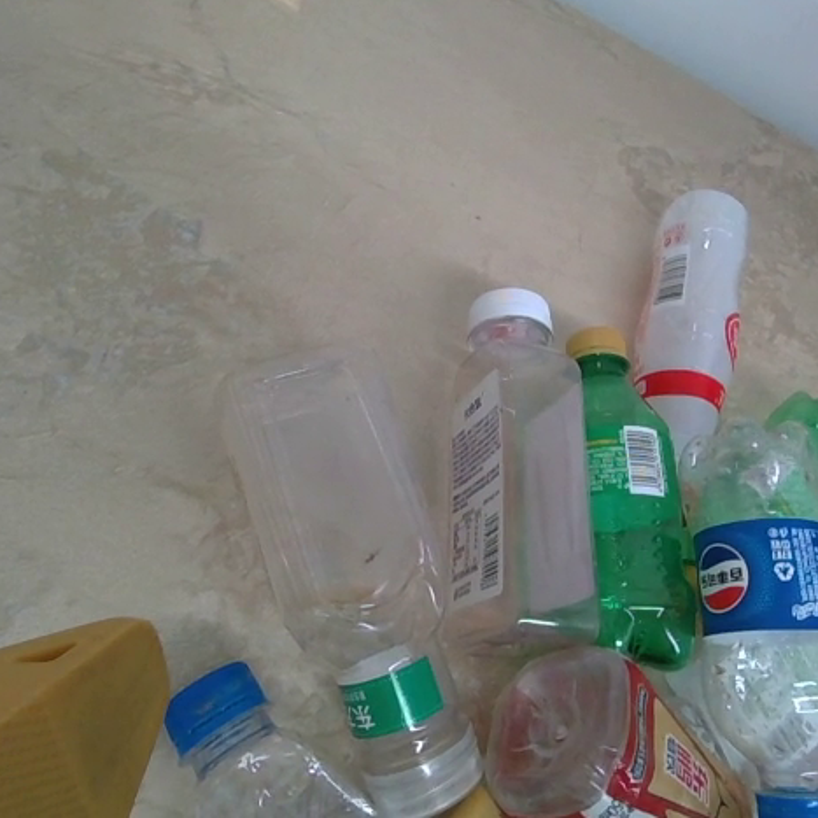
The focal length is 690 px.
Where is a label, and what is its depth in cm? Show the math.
Location: (769, 573)
Opposite edges: (770, 519), (773, 629)
Apparent size = sqrt((773 - 770)^2 + (629 - 519)^2) = 110 px
Physical size: about 4.1 cm
Depth = focal length * physical size / apparent size = 690 * 4.1 / 110 = 25.7 cm
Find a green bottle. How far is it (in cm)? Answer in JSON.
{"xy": [648, 603], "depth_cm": 27.2}
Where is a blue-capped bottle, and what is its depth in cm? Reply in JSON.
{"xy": [754, 489], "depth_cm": 30.7}
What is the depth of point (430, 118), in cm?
41.7
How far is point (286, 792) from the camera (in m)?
0.216
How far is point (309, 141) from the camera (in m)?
0.368
